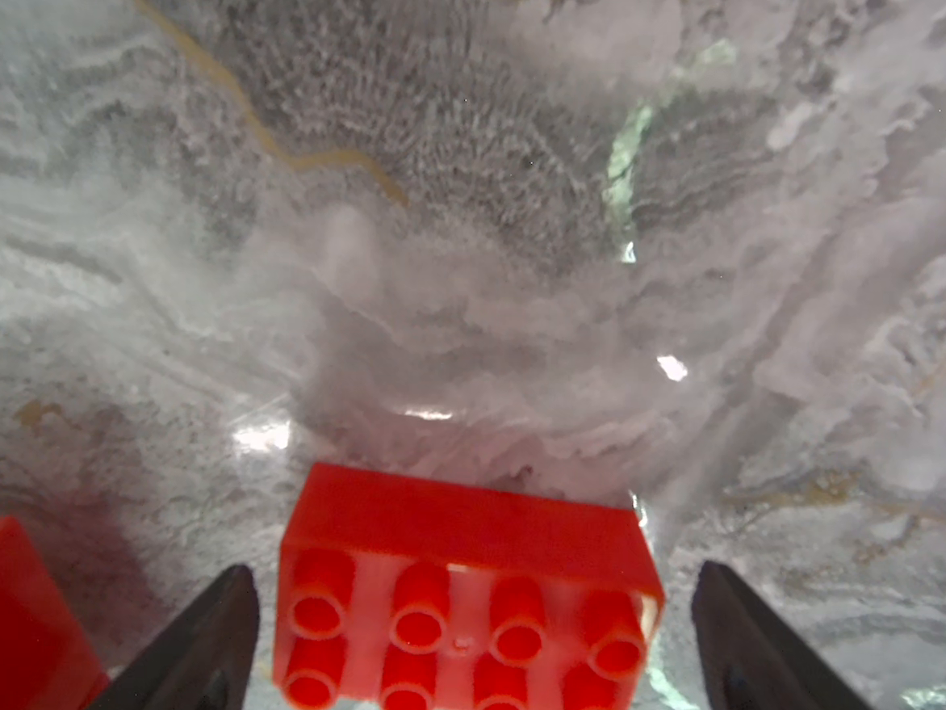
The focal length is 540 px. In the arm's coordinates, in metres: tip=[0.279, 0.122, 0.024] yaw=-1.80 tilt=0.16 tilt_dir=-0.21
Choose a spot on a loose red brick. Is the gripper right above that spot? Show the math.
Loose red brick: pixel (468, 602)
Spot straight below the gripper: (474, 598)
Offset right in the picture ~ -0.001 m
Offset up in the picture ~ 0.004 m
Picture right, in the arm's axes = (cos(yaw), sin(yaw)) = (cos(-1.80), sin(-1.80)) = (-0.227, -0.974)
Picture up, in the arm's axes = (-sin(yaw), cos(yaw)) = (0.974, -0.227)
Move = offset right * picture right + offset up * picture up = -0.001 * (-0.227, -0.974) + 0.004 * (0.974, -0.227) = (0.004, 0.000) m
New position = tip + move = (0.279, 0.122) + (0.004, 0.000) = (0.283, 0.122) m
Length of the move = sqrt(0.004**2 + 0.000**2) = 0.004 m
Lined up (within 0.02 m)? 0.004 < 0.02, so yes
